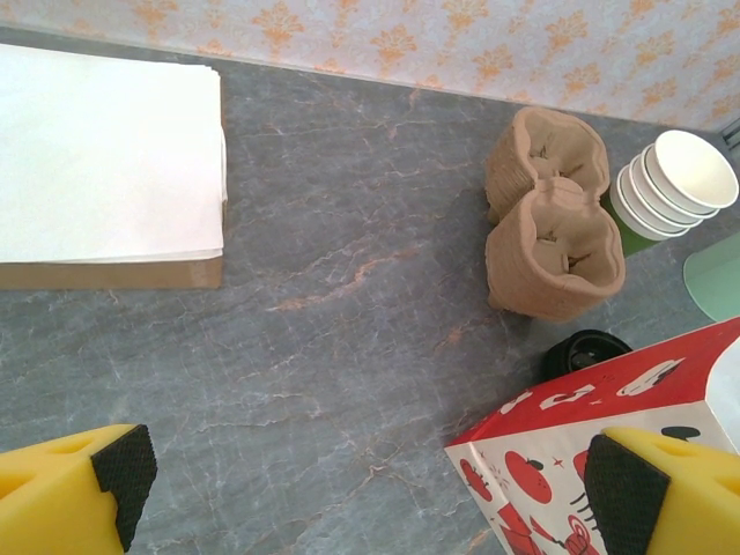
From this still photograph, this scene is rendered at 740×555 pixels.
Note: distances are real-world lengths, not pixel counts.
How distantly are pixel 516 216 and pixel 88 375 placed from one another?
385 millimetres

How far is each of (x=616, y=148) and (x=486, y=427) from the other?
0.51 meters

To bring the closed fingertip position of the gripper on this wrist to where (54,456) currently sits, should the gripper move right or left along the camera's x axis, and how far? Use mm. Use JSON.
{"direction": "left", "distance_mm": 52}

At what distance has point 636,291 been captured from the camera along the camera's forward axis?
1.808ft

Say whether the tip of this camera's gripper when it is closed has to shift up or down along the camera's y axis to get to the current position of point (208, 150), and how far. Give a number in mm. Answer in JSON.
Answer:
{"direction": "up", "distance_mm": 149}

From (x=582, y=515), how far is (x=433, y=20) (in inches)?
20.95

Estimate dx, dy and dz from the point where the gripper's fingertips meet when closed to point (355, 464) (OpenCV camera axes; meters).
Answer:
(-0.009, 0.122, 0.290)

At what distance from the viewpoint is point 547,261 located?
0.44 m

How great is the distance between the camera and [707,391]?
0.587ft

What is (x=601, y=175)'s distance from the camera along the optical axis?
1.499 feet

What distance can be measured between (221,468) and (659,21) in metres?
0.72

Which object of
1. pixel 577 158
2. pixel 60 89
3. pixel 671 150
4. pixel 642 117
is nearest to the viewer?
pixel 60 89

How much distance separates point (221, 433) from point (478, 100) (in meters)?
0.53

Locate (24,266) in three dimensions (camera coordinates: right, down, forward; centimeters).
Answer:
(-25.1, -0.9, 33.3)

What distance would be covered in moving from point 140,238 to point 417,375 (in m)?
0.27

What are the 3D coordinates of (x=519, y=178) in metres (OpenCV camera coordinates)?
(0.152, -0.098, 0.444)

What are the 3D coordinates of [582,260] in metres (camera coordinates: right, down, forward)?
(0.211, -0.017, 0.438)

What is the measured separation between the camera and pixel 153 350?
14.92 inches

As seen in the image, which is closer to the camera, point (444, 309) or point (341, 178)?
point (444, 309)

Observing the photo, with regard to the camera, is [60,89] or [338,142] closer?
[60,89]

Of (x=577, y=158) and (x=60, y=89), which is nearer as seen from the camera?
(x=60, y=89)

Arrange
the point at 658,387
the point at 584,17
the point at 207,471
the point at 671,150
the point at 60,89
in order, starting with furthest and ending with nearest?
the point at 584,17 > the point at 671,150 > the point at 60,89 > the point at 207,471 > the point at 658,387

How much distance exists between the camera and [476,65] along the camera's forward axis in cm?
61.0

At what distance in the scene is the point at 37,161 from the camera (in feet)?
1.18

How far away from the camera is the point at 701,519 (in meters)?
0.06

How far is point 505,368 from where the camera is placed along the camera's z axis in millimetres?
459

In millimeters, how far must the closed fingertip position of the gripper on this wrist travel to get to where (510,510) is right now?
309
